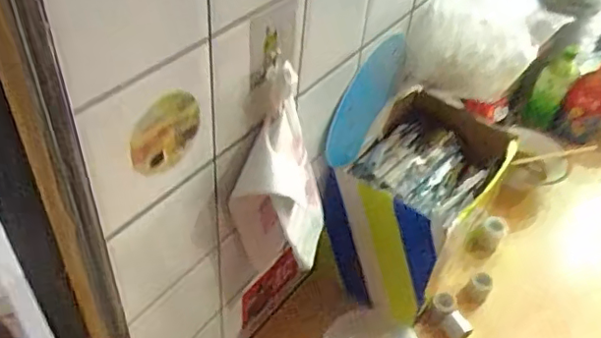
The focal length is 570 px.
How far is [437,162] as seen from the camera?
3.237 feet

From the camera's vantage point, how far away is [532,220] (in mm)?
1240

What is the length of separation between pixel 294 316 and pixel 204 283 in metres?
0.28

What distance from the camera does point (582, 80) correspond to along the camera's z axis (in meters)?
1.33

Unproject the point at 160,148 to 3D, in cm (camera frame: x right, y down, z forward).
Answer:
(-13.0, -1.9, 53.5)

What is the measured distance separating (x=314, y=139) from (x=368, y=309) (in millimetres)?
336

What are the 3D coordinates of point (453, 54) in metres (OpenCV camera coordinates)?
(0.256, -0.191, 0.955)

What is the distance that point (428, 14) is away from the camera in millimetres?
915

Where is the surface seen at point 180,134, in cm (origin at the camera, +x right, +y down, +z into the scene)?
(-11.4, -3.3, 54.8)

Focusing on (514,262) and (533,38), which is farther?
(514,262)

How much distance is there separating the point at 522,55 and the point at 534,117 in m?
0.51

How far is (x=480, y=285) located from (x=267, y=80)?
637 millimetres

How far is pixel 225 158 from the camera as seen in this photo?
0.66 m

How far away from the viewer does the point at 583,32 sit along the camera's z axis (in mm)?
1330

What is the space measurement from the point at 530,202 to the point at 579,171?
0.501 feet

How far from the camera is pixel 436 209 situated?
895mm

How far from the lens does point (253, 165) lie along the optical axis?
0.65 m

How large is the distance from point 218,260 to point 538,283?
680mm

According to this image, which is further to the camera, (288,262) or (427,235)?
(288,262)

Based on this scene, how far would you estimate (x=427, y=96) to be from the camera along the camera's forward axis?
41.07 inches

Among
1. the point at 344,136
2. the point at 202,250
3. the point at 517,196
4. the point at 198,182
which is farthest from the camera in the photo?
the point at 517,196

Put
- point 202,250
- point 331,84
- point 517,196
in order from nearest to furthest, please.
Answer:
point 202,250, point 331,84, point 517,196

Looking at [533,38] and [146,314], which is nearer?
[146,314]
